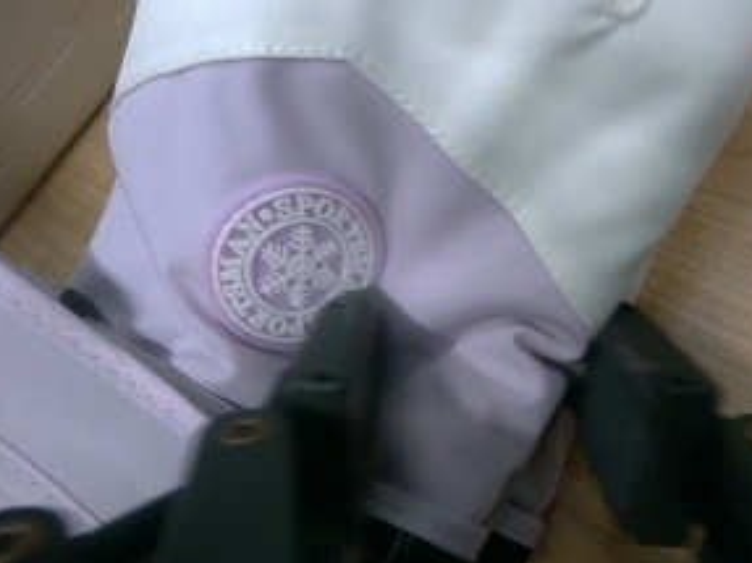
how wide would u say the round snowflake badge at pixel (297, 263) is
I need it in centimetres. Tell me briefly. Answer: The width across the round snowflake badge at pixel (297, 263) works out to 2.0 cm.
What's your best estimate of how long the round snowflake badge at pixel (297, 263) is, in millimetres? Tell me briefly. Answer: The overall length of the round snowflake badge at pixel (297, 263) works out to 28 mm.
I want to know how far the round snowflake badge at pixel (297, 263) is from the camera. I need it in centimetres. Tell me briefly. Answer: The round snowflake badge at pixel (297, 263) is at a depth of 9.1 cm.
